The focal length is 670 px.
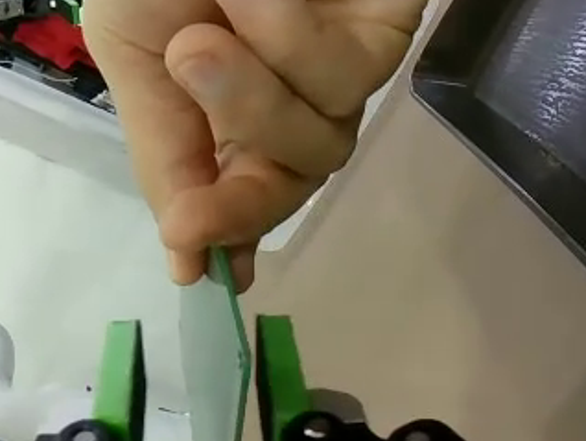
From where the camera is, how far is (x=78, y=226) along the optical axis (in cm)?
185.4

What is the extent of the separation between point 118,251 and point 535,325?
1.701 meters

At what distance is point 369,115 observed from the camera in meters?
0.592

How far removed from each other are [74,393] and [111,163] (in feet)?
3.940

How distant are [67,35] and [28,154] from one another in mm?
360

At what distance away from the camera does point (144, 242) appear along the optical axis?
1.937m

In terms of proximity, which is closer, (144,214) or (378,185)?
(378,185)

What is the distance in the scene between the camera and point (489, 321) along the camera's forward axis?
1.222 ft

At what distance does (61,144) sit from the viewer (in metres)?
1.871

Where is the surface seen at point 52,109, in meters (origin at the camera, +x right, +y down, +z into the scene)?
(-0.763, -0.351, 2.007)

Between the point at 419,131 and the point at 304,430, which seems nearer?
the point at 304,430

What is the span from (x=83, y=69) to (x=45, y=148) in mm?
308

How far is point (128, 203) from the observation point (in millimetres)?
1883

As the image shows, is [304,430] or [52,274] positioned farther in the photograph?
[52,274]

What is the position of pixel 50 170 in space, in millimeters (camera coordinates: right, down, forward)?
(-677, -136, 1780)

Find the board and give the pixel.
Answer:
[216,360]

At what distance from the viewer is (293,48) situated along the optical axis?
155 millimetres

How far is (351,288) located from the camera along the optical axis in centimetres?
51.8
